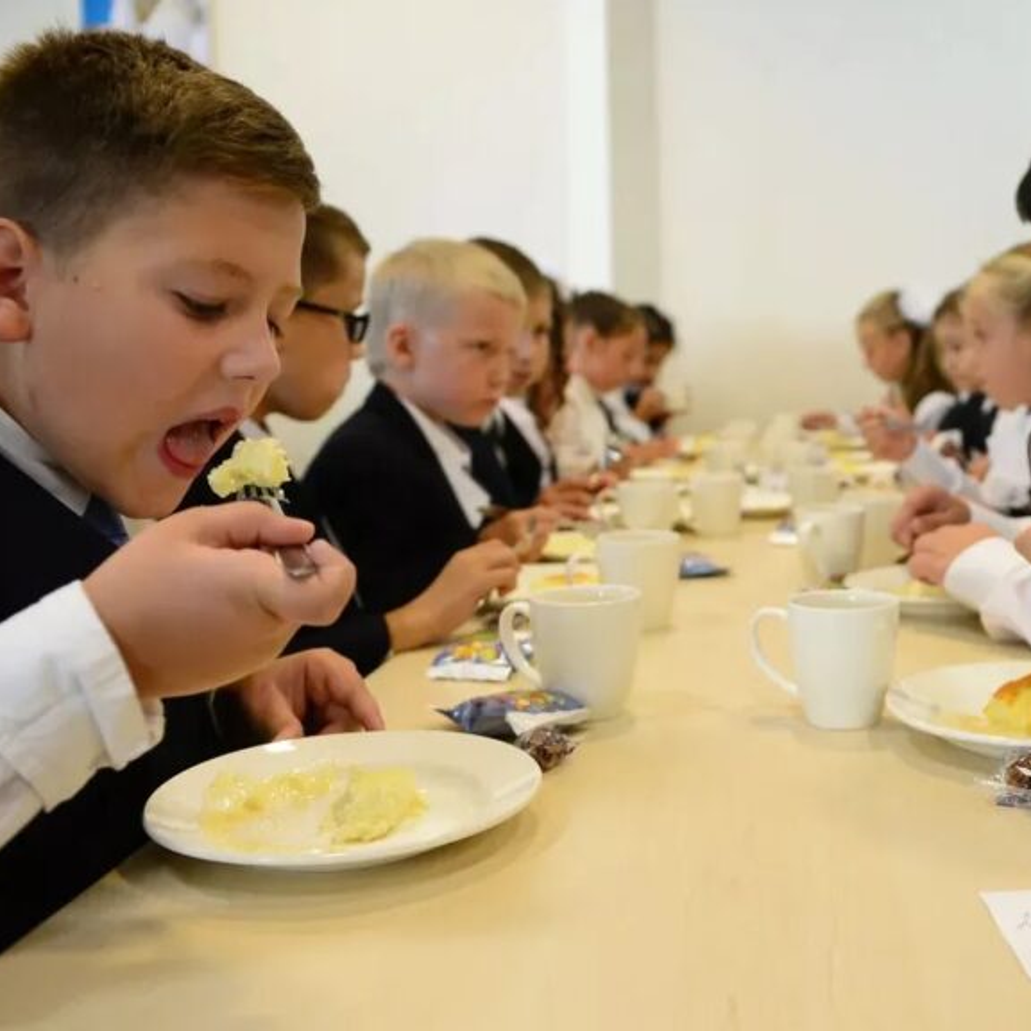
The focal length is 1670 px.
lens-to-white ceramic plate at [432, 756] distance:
86.3 cm
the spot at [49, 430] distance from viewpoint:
83.1 cm
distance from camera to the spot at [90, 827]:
80.3 cm
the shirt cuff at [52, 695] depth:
66.1 cm
